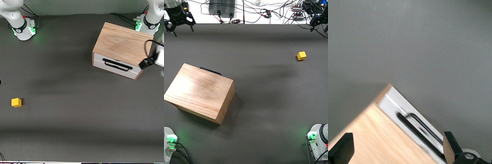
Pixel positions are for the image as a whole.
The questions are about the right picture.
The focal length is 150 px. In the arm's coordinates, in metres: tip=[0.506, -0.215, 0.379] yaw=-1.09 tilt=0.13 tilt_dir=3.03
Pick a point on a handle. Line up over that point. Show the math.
Handle: pixel (415, 130)
Going straight down, the gripper lands at: (413, 79)
Offset right in the image ≈ 0.008 m
Offset up in the image ≈ -0.109 m
Image right, in the arm's axes = (cos(yaw), sin(yaw)) = (cos(-1.09), sin(-1.09)) = (0.462, -0.887)
Image up, in the arm's axes = (-sin(yaw), cos(yaw)) = (0.887, 0.462)
Move = offset right × image right + offset up × image up = 0.008 × (0.462, -0.887) + (-0.109) × (0.887, 0.462) = (-0.093, -0.057) m
Goal = tip + move = (0.506, -0.215) + (-0.093, -0.057) = (0.413, -0.272) m
Length of the move = √((-0.093)² + (-0.057)²) = 0.109 m
Lined up before the move (within 0.02 m)? 0.109 ≥ 0.02, so no
